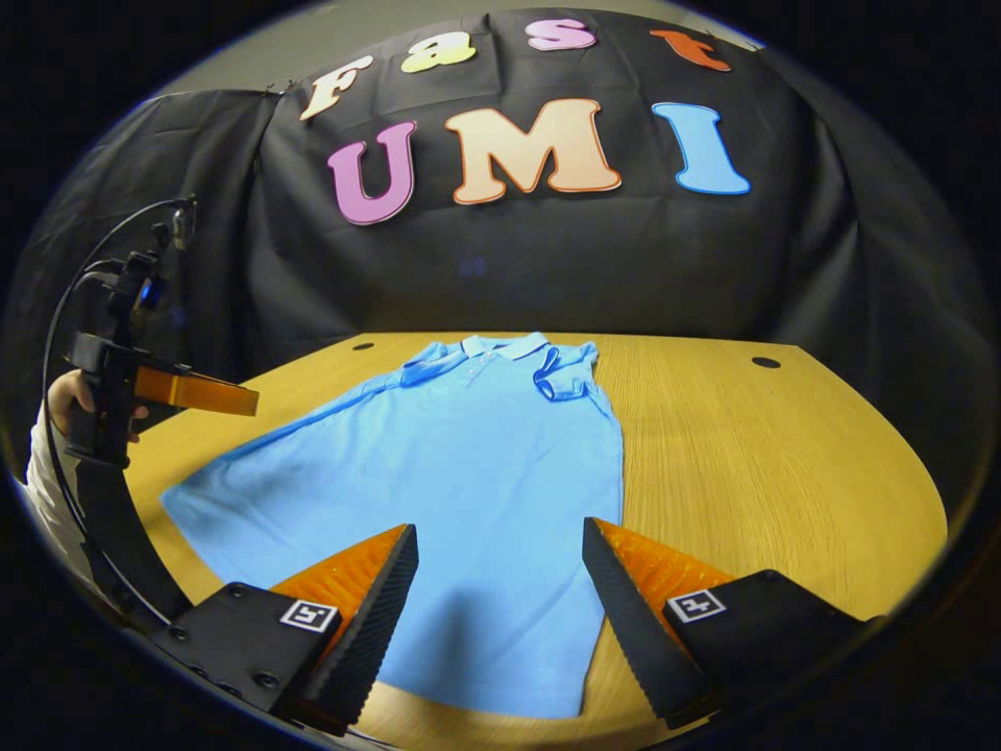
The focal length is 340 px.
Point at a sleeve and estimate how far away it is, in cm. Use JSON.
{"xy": [564, 377], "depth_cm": 42.6}
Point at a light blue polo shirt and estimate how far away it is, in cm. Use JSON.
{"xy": [467, 446], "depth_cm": 31.9}
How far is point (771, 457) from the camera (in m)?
0.231
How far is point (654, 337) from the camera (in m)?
0.626
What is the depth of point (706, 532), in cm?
17.6
